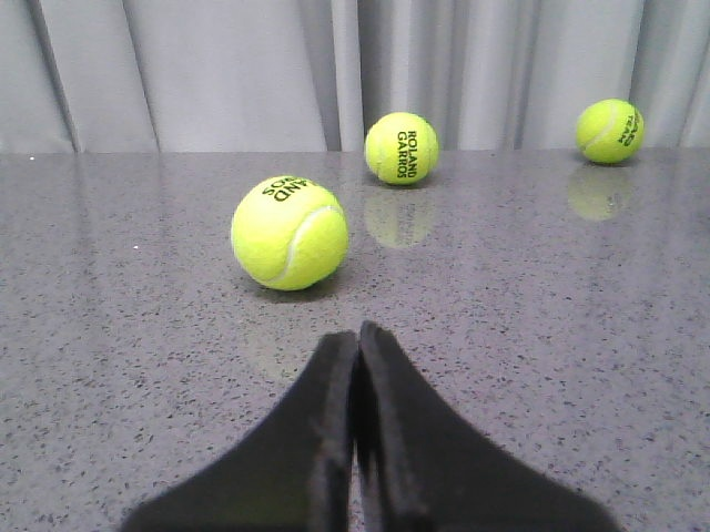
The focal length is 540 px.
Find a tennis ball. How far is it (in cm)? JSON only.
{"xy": [291, 233], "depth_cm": 29.8}
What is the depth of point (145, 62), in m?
0.617
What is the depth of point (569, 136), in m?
0.650
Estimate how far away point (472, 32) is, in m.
0.609
